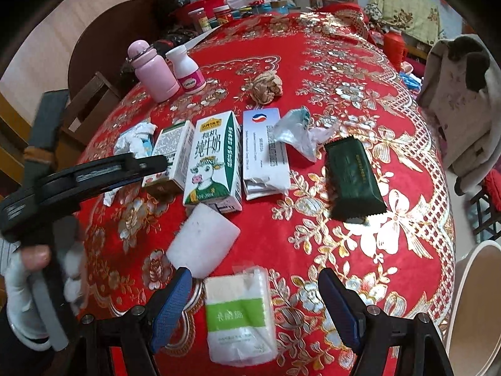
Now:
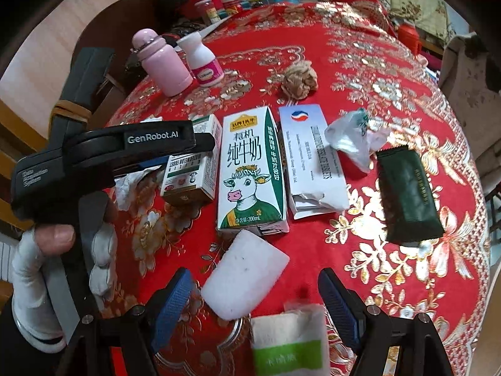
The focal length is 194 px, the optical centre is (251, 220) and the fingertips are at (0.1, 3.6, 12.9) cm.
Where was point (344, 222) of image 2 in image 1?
[289, 201]
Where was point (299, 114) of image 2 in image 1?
[259, 116]
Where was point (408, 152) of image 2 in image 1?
[352, 142]
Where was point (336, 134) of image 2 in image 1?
[279, 129]
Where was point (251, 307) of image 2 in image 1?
[207, 272]
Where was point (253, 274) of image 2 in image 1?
[207, 241]
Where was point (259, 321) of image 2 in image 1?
[211, 279]
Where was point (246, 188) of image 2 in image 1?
[206, 173]
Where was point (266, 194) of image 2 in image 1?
[220, 177]
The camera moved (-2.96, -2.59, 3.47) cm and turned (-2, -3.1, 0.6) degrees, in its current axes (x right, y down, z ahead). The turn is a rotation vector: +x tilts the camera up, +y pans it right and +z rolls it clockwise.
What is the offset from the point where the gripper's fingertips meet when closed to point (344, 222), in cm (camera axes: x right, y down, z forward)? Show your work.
Same point in image 1: (289, 201)
Lens distortion: too large to triangulate
Estimated depth: about 14.7 cm
Right of the camera: about 7.6 cm
Down from the camera: about 0.1 cm
From the fingertips = (right, down, depth) - fingertips = (7.6, 0.1, 14.7) - (0.1, 3.6, 12.9) = (7.5, -3.5, 1.8) cm
Would the fingertips close on that exact spot? no
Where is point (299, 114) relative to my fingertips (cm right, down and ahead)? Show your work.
Same point in image 1: (259, 116)
Lens distortion: too large to triangulate
Estimated depth: about 17.4 cm
Right of the camera: about 5.0 cm
Down from the camera: about -11.0 cm
From the fingertips = (right, down, depth) - fingertips = (5.0, -11.0, 17.4) - (0.1, 3.6, 12.9) = (4.9, -14.6, 4.5) cm
Would the fingertips close on that exact spot? no
